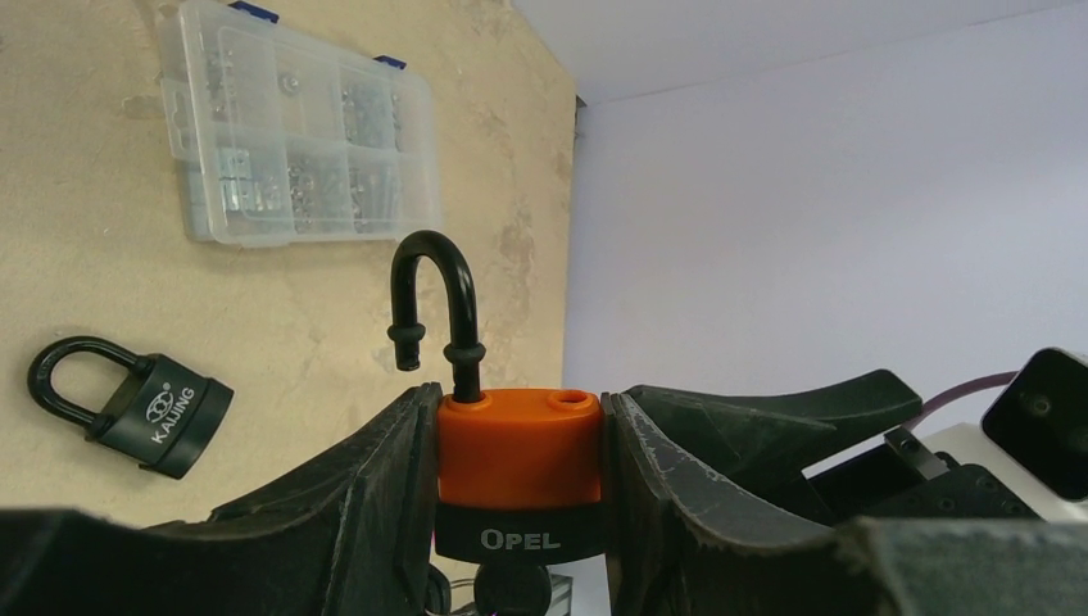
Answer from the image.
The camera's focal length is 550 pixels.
width of the black padlock, in cm? 4.7 centimetres.
